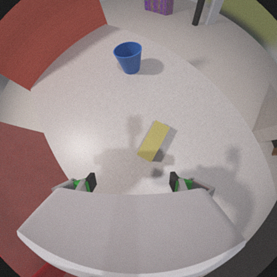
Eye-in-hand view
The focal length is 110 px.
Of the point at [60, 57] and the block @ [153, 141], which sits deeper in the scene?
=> The point at [60, 57].
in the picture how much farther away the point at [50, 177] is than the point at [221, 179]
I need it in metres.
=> About 0.227 meters.
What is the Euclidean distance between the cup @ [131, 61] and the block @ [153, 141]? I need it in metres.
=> About 0.196 meters.
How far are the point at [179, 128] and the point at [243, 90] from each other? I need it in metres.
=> About 1.492 meters.
